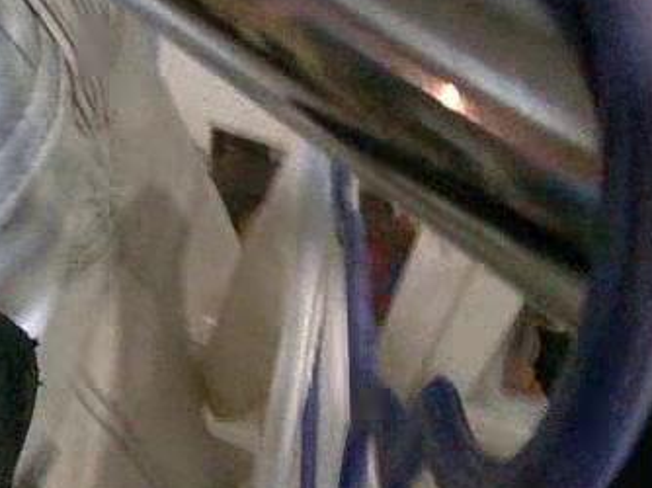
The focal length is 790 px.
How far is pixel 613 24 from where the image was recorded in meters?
0.071

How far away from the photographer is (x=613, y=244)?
0.069 meters

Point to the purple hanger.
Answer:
(651,178)

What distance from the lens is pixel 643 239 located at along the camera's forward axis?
6.8 cm

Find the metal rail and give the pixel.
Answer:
(391, 61)

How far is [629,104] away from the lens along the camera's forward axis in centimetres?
6.9

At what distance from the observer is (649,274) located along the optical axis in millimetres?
67

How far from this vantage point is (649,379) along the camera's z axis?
0.068 meters
